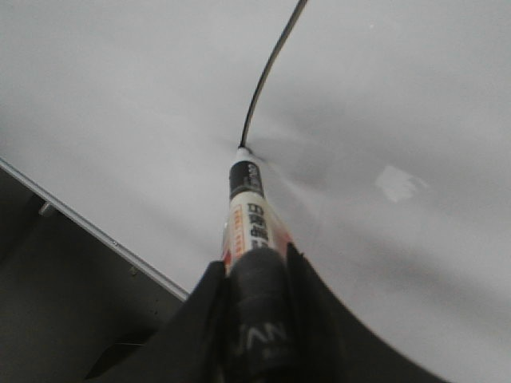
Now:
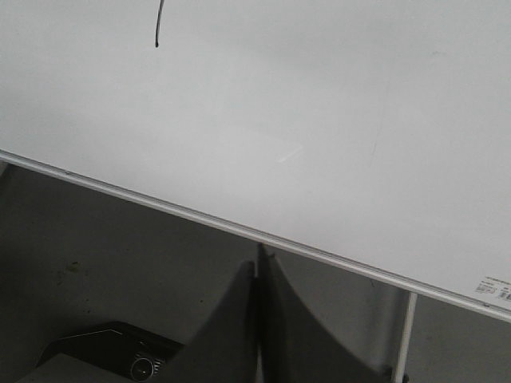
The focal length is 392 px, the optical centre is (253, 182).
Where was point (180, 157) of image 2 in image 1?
hidden
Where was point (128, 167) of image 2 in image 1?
[186, 267]
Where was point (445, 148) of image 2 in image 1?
out of view
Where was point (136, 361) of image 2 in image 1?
out of view
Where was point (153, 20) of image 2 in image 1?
[244, 106]
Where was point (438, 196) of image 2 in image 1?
out of view
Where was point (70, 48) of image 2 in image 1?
[121, 111]
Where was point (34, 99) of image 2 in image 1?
[79, 157]
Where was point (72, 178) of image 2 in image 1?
[119, 253]
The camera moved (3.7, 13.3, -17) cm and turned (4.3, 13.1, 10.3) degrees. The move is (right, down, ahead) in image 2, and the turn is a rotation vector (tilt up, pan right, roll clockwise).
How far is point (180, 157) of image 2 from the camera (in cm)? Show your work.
Match in image 1: hidden, so can't triangulate
Depth ≈ 45.2 cm
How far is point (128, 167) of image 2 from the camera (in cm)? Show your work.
Match in image 1: (186, 267)
Lens distortion: small
Corrected for the turn = (186, 267) rotated by (-4.3, -13.1, -10.3) degrees = (107, 325)
Disparity in y = 325 − 167 = 158 px
Pixels from centre = 325 − 182 = 143 px
Depth = (focal length × move down − pixels from centre × move ahead) / disparity = (392 × 13.3 − 143 × (-17)) / 158 = (5213.6 − (-2431)) / 158 = 7644.6 / 158 = 48.4 cm
